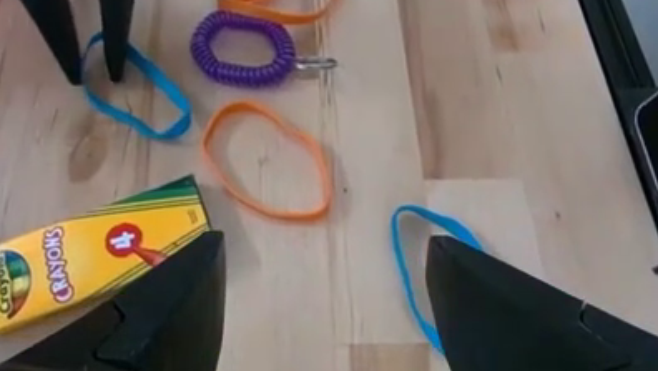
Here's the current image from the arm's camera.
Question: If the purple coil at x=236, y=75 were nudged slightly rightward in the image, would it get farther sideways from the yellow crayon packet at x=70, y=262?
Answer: yes

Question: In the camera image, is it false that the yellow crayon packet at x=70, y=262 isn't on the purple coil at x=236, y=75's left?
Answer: yes

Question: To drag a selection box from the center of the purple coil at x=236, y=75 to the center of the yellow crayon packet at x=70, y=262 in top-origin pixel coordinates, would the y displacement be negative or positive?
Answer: positive

